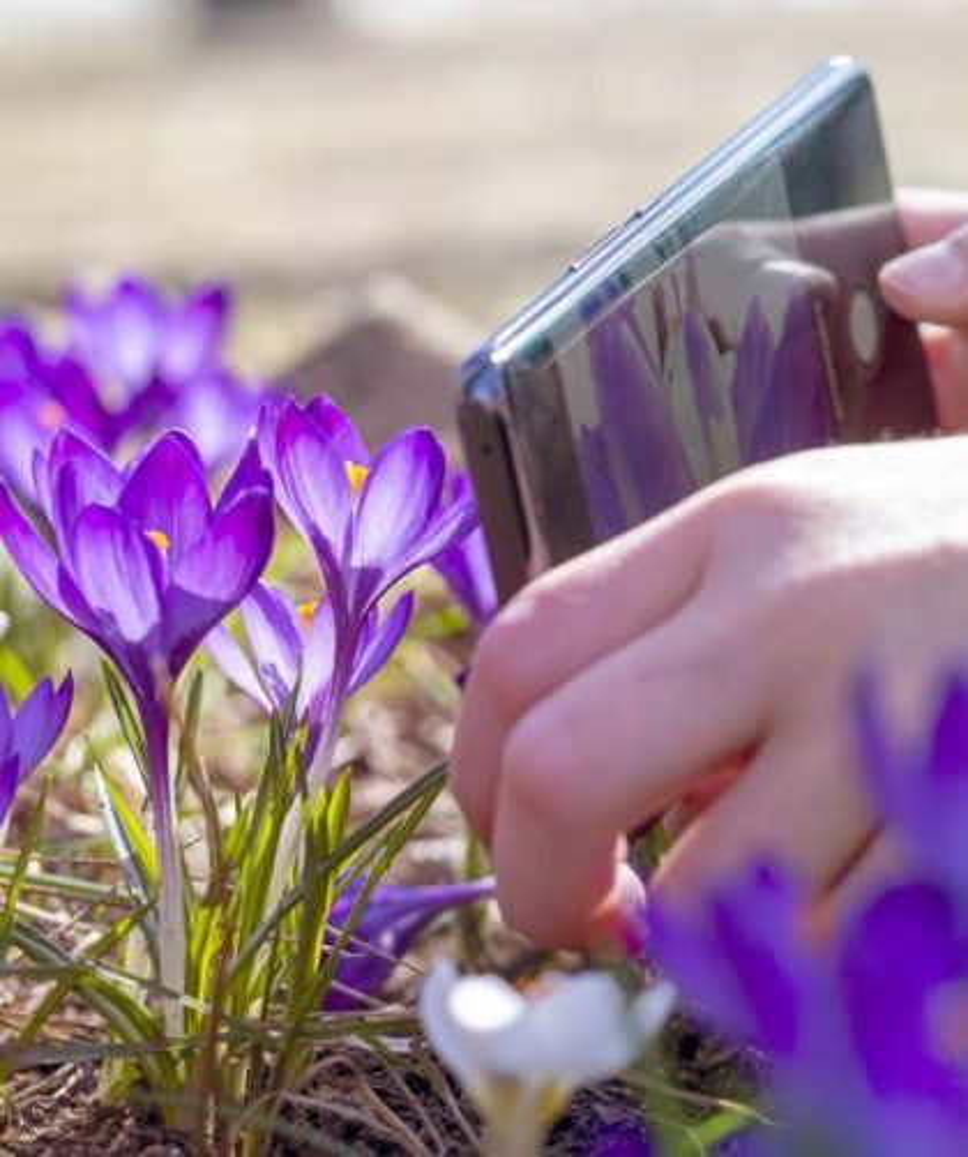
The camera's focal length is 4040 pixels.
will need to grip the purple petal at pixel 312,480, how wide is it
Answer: 1.5 centimeters
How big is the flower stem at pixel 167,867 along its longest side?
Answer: 7.3 centimeters
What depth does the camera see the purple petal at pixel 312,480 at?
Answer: 88.7 centimeters
